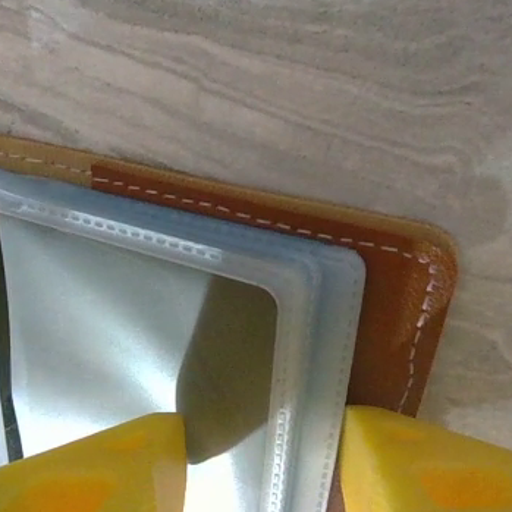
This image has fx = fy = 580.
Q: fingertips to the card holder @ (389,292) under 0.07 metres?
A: Yes.
